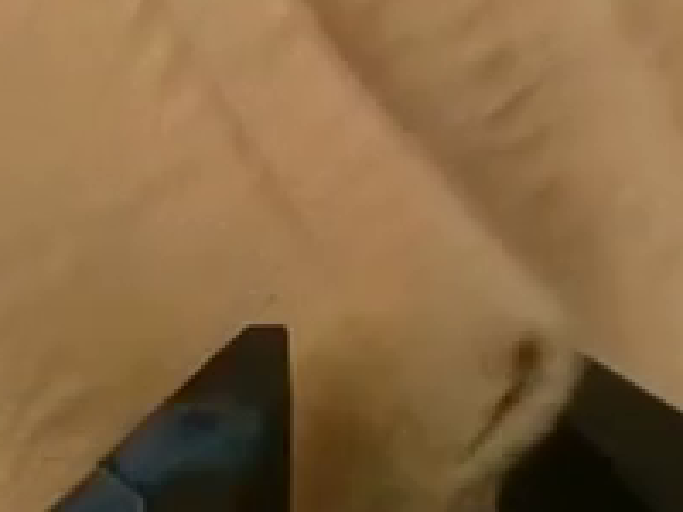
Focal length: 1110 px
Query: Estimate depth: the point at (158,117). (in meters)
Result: The depth is 0.119 m.
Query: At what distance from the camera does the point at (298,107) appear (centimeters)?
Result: Maybe 11.8 cm.
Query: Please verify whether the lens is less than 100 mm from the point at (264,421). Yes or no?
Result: Yes
